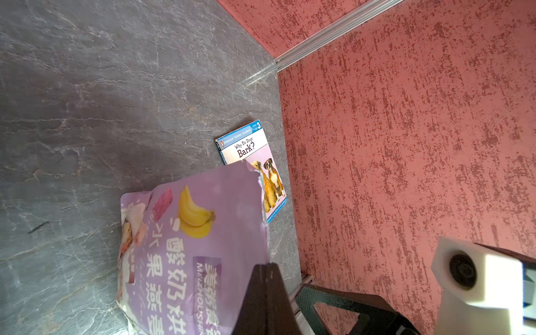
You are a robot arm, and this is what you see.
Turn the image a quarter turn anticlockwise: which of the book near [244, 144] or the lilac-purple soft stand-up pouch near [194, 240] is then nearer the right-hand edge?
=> the lilac-purple soft stand-up pouch
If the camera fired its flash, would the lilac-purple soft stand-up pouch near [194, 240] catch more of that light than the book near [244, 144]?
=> yes
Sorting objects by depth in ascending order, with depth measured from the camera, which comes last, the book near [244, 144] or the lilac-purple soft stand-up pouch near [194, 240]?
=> the book
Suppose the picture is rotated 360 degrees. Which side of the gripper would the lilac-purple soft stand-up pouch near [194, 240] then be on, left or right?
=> left
